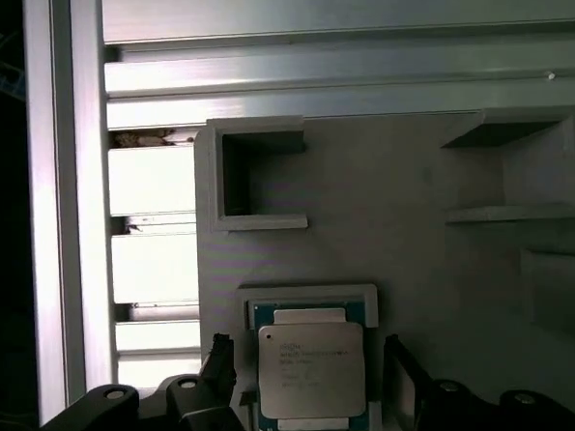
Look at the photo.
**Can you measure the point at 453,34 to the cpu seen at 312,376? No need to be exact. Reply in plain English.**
About 163 mm.

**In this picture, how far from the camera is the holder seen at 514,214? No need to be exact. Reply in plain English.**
About 128 mm from the camera.

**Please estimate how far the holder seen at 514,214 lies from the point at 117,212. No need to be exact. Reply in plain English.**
They're about 162 mm apart.

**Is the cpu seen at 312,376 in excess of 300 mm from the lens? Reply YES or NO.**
NO

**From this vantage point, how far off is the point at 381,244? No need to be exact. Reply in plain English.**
I'd estimate 166 mm.

